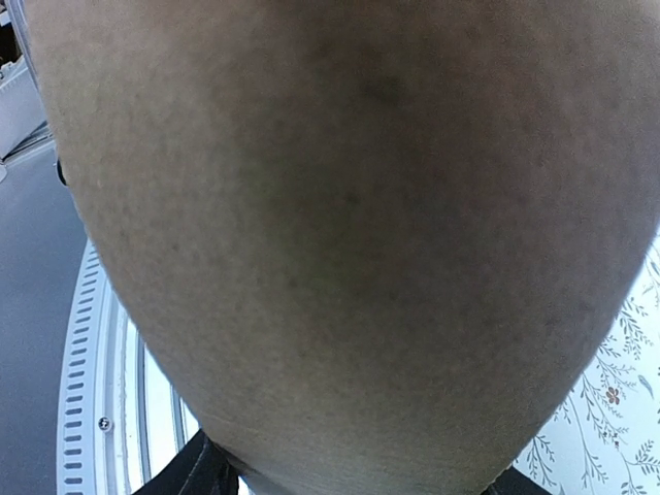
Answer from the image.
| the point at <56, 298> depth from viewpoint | 0.279 meters |
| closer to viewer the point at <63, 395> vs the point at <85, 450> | The point at <85, 450> |
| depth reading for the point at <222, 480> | 0.061 meters |
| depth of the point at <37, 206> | 0.398 meters |
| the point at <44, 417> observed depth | 0.196 meters |
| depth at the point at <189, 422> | 0.203 meters |
